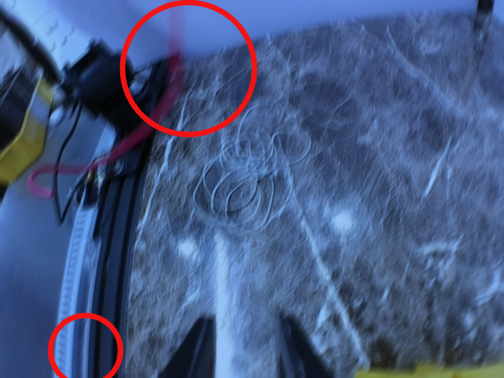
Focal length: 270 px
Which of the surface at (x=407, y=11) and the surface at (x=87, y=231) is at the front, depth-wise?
surface at (x=87, y=231)
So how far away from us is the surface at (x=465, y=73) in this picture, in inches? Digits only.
10.7
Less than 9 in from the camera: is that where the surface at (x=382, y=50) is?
No
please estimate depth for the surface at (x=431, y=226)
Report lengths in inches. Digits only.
8.0
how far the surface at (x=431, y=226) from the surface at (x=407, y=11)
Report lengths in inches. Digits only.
18.3
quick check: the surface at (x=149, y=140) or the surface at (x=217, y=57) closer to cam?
surface at (x=149, y=140)
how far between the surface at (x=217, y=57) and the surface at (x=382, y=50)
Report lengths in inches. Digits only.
11.3
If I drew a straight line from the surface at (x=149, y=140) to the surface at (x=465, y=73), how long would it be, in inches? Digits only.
18.9
